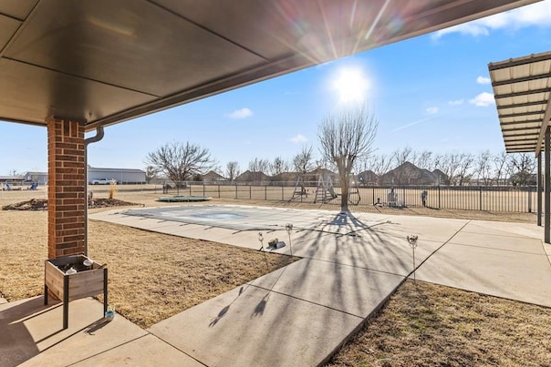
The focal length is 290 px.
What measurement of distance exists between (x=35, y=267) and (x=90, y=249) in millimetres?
1151

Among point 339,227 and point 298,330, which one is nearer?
point 298,330

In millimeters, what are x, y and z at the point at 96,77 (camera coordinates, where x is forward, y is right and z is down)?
(2568, -1582, -936)

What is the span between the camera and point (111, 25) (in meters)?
1.71

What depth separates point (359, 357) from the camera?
2.27m

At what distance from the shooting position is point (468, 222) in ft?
30.2

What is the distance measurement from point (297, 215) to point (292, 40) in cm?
983

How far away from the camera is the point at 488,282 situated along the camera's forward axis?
3835 millimetres

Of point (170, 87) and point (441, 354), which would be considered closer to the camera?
point (441, 354)

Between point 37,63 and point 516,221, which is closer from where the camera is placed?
point 37,63

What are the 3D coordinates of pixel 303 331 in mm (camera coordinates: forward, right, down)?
(2606, 251, 1331)

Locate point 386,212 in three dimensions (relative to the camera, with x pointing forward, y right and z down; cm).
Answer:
(1282, 494, 130)

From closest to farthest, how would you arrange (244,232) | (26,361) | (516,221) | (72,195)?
(26,361) < (72,195) < (244,232) < (516,221)

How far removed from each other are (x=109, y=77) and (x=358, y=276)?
3.78m

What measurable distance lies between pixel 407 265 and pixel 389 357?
8.57 ft

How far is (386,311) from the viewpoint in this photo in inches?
119

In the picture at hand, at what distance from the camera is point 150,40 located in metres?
1.92

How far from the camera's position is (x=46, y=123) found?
4.19 m

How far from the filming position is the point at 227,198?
21.9 meters

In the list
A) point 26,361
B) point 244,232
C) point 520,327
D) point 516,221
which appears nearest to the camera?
point 26,361

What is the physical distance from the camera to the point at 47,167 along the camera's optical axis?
3.78 meters

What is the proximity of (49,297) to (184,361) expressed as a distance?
220 cm

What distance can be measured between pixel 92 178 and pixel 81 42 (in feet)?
265
